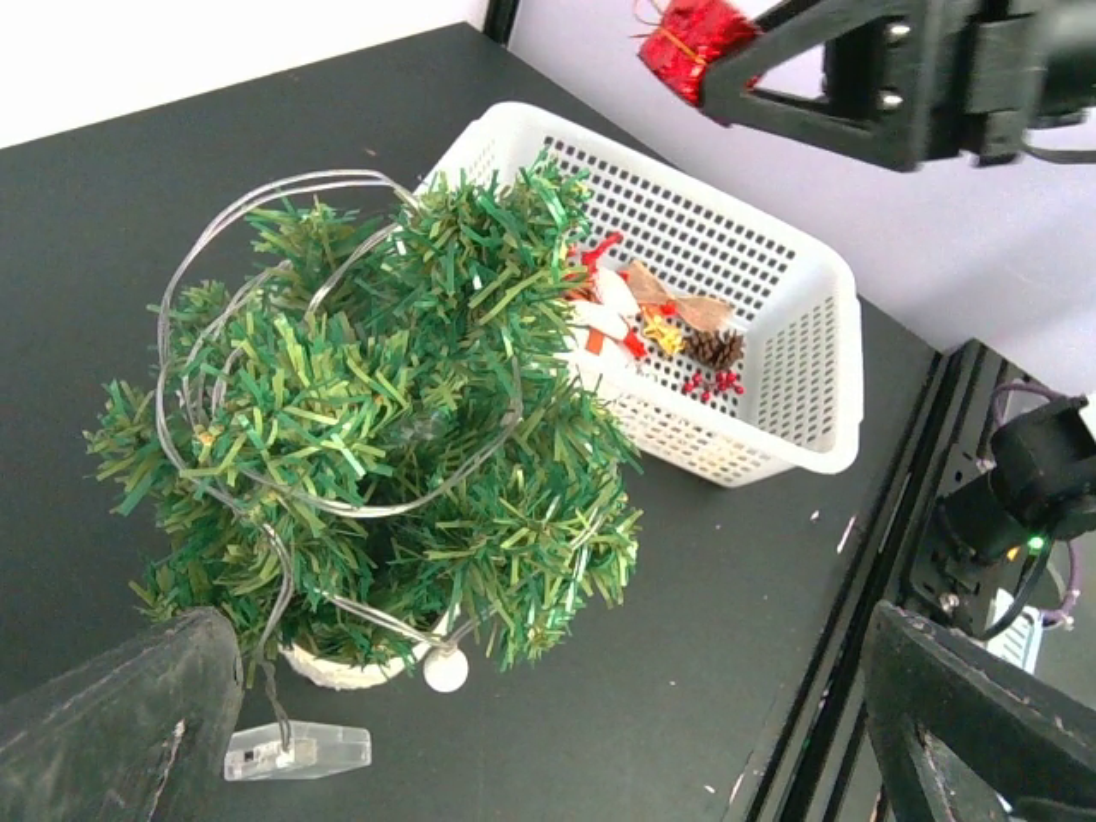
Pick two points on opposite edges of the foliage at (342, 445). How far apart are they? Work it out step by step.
Actual span ≈ 14.7 cm
Opposite edges: (122, 485), (596, 399)
Span in pixels = sqrt((596 - 122)^2 + (485 - 399)^2) = 482 px
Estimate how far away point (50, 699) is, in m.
0.066
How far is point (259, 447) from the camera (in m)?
0.163
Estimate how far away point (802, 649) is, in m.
0.479
